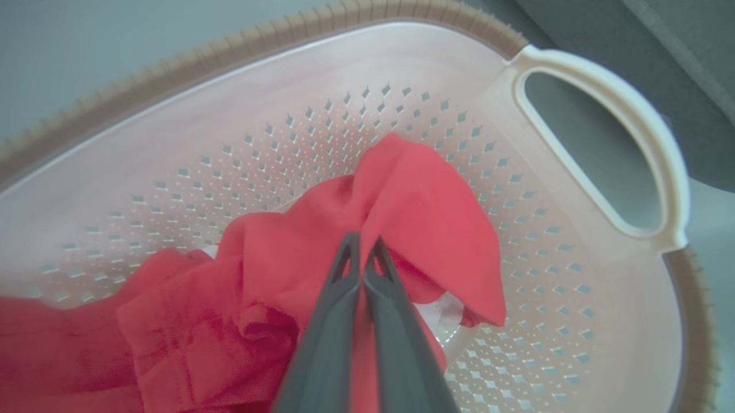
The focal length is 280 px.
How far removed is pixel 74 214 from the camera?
13.1 cm

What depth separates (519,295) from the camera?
187 mm

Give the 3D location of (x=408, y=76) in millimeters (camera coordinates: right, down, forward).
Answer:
(22, -82, 162)

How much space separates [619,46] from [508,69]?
0.188 meters

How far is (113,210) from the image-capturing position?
5.73 inches

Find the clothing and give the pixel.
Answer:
(425, 213)

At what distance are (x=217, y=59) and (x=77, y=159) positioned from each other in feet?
0.241

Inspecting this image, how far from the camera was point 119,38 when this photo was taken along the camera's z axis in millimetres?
274

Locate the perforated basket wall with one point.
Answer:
(287, 144)

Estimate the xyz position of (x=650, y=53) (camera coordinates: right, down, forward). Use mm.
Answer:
(226, -133, 212)

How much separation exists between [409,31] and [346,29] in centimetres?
3.1

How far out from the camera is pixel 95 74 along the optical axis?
0.261 metres

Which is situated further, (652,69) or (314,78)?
(652,69)

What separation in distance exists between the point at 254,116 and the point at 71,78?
262mm

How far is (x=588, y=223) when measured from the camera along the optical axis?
0.464ft

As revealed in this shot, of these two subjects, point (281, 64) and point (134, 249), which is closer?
point (281, 64)

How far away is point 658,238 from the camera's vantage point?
0.382 ft

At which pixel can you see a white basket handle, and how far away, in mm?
[661,155], 100 mm

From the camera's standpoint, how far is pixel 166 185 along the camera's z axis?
6.14 inches

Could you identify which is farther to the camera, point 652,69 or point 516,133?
point 652,69
